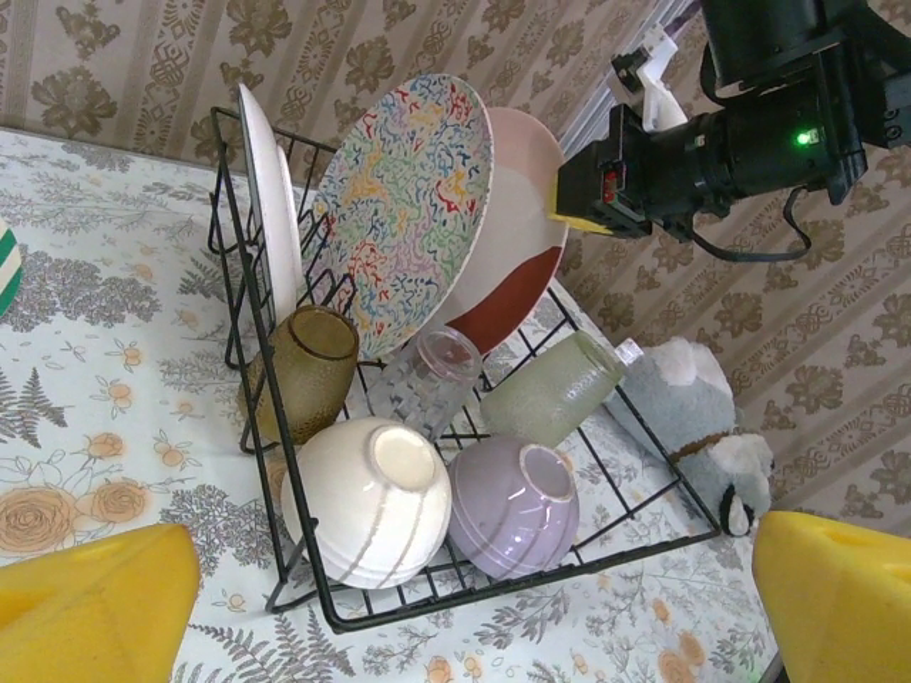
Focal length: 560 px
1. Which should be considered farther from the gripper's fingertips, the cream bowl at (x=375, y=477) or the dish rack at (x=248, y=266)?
The dish rack
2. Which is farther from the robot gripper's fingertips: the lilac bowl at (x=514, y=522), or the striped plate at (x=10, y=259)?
The striped plate
